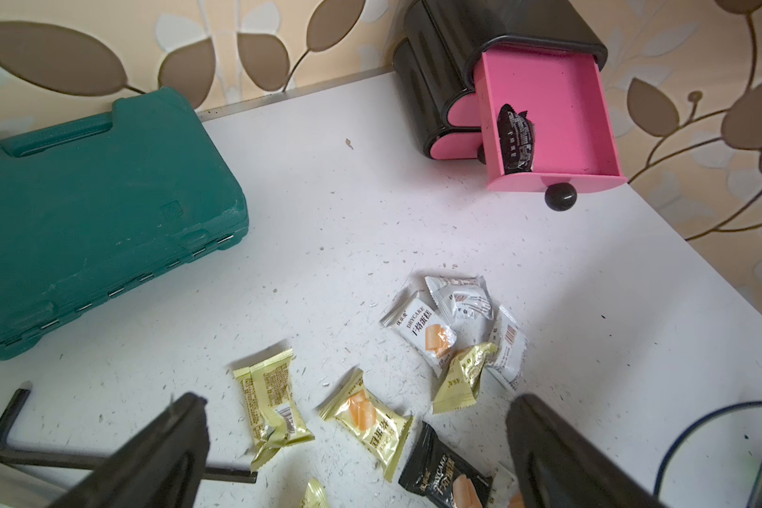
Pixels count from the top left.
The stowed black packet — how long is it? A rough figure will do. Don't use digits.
Six centimetres
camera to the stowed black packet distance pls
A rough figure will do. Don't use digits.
Thirty-four centimetres
